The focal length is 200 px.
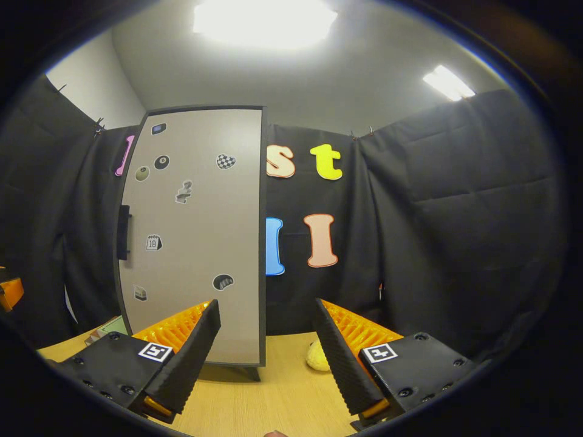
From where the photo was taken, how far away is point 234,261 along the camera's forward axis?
1.285 feet

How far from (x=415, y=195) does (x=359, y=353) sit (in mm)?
889

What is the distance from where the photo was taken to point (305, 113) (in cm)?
219.5

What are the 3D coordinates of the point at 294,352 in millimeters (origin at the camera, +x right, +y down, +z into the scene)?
(30, 560, 551)

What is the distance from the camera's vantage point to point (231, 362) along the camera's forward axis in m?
0.341

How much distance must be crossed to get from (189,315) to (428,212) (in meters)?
0.904

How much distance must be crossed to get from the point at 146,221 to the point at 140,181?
121 mm

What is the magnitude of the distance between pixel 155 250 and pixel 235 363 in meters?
0.385

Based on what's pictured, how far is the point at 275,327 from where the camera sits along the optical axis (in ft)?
2.868

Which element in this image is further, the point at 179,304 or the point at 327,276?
the point at 327,276

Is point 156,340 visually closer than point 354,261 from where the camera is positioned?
Yes

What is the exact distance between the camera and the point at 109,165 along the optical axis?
68.4 centimetres

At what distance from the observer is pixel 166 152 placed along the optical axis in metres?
0.391

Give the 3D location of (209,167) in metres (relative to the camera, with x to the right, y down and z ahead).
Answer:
(-0.192, -0.140, 0.411)

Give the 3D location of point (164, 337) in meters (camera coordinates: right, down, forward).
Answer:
(-0.071, 0.080, 0.073)

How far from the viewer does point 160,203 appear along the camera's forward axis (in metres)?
0.373

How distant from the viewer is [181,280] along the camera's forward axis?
359 millimetres

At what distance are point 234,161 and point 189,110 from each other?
0.847ft

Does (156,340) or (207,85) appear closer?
(156,340)

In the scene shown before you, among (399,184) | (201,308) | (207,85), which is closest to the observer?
(201,308)

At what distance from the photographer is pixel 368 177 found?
1.008m

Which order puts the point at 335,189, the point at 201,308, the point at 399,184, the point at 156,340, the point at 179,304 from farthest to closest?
the point at 335,189, the point at 399,184, the point at 179,304, the point at 201,308, the point at 156,340

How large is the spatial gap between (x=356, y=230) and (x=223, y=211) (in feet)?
2.513
